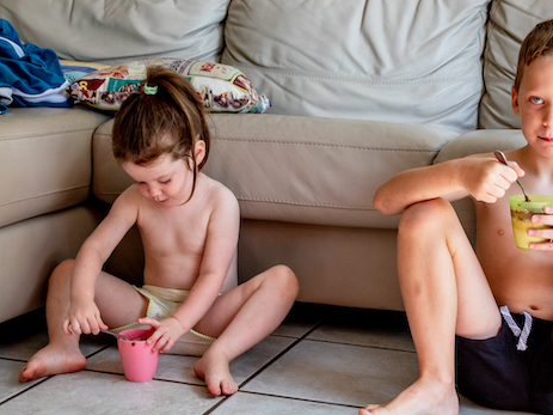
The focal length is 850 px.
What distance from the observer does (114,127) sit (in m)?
1.66

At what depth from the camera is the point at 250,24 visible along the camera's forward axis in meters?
2.49

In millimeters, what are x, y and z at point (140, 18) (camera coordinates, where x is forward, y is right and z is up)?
(2542, -390, 546)

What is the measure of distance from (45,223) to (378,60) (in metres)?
1.01

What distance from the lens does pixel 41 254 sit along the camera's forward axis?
1850 mm

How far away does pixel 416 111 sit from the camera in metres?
2.30

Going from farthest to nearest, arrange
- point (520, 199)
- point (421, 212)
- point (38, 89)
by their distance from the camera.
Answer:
point (38, 89), point (421, 212), point (520, 199)

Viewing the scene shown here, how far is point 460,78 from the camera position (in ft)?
7.58

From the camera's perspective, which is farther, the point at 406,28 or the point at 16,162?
the point at 406,28

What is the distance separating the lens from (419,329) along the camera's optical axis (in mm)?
1399

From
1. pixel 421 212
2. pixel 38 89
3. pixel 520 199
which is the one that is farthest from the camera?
pixel 38 89

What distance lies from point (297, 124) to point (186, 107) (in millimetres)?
294

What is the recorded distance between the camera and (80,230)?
78.2 inches

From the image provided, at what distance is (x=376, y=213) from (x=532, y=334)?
0.48 metres

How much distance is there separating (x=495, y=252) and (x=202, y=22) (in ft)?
4.52

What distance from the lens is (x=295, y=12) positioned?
2.43 m

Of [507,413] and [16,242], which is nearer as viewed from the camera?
[507,413]

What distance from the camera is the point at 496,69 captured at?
7.57 ft

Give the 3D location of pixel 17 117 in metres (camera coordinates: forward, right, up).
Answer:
(1.90, -0.55, 0.19)

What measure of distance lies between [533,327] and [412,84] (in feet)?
3.48

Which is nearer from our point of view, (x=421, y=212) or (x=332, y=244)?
(x=421, y=212)

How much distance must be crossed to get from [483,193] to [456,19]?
1.23m

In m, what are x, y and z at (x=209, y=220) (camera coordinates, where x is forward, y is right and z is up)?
(1.73, -0.13, -0.03)
